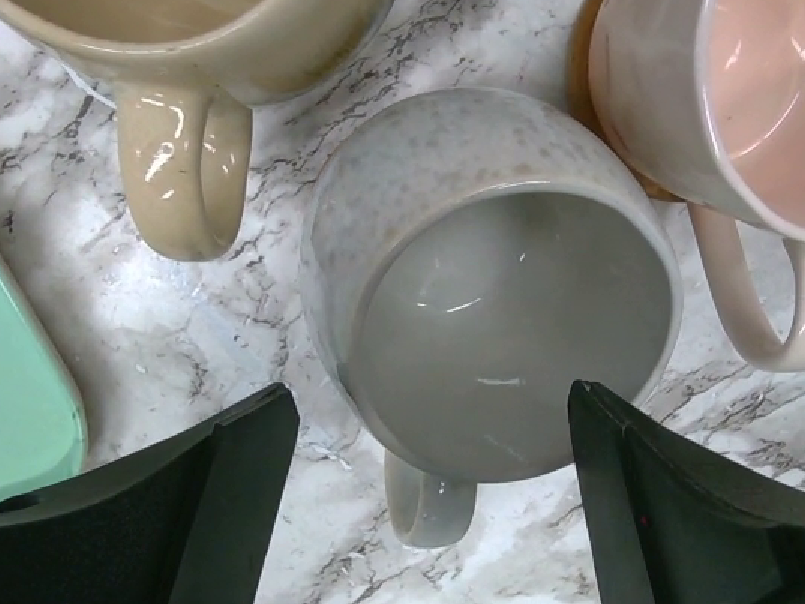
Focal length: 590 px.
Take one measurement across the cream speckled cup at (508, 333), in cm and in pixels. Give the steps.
Actual size ≈ 10.5 cm
Edge pixels: (408, 98), (565, 465)
Size in the image = √((565 - 408)² + (465 - 98)²) = 399 px
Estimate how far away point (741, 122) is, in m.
0.20
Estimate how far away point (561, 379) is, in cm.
17.3
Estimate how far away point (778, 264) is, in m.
0.23
